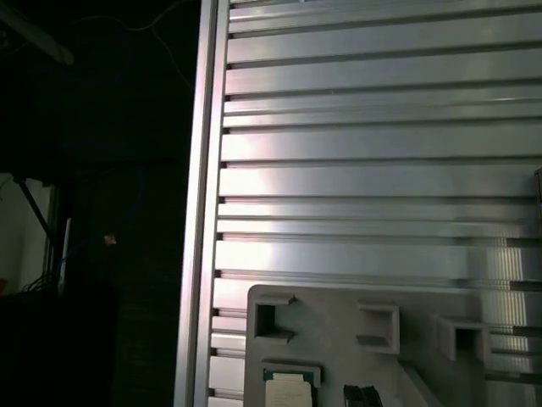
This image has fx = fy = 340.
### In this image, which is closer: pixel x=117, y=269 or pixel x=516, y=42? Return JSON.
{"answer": "pixel x=516, y=42"}

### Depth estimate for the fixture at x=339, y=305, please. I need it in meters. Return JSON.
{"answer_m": 0.326}

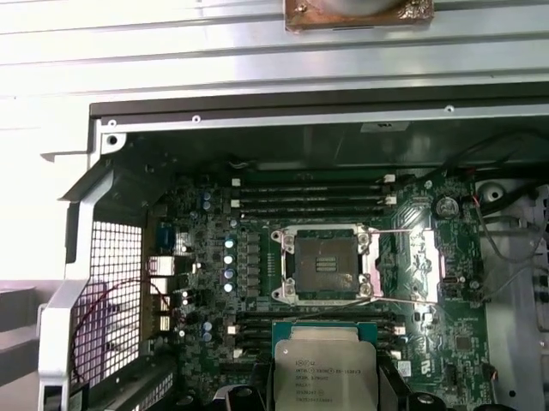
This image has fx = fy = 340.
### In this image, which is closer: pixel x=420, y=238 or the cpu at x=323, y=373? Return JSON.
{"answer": "cpu at x=323, y=373"}

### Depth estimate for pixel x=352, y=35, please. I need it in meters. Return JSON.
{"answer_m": 0.357}

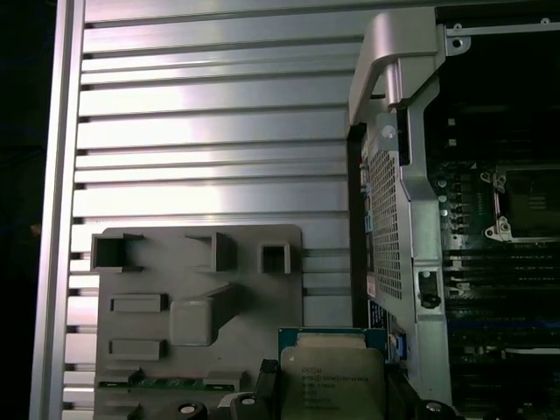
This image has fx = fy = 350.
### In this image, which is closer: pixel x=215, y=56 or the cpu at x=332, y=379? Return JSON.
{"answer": "cpu at x=332, y=379"}

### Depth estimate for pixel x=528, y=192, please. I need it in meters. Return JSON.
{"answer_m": 0.325}

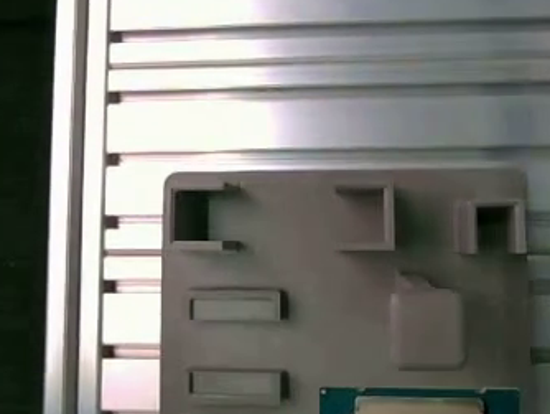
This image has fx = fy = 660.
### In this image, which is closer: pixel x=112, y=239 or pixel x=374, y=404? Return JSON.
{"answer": "pixel x=374, y=404"}

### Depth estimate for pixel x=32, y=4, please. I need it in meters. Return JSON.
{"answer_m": 1.390}

